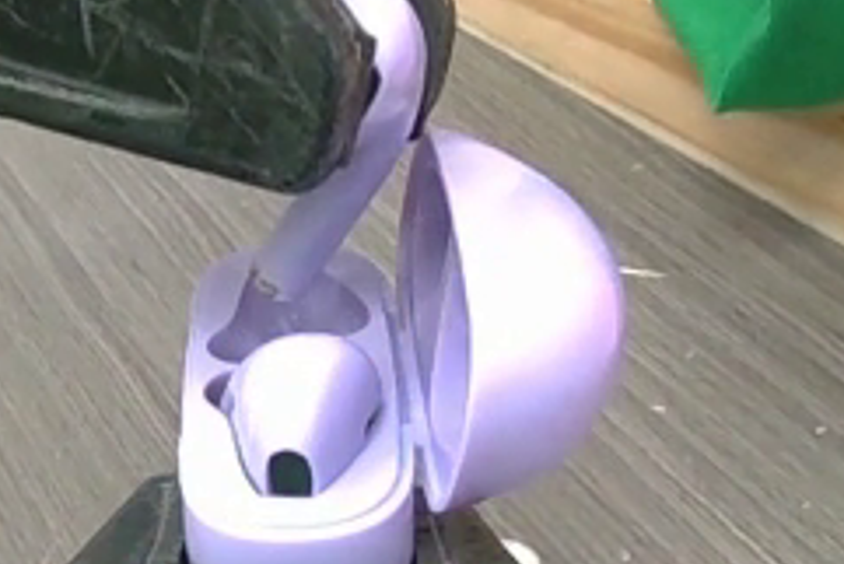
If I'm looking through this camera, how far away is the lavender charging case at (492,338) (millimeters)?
Approximately 111 millimeters.
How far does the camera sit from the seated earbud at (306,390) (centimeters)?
Somewhere near 12 centimeters.
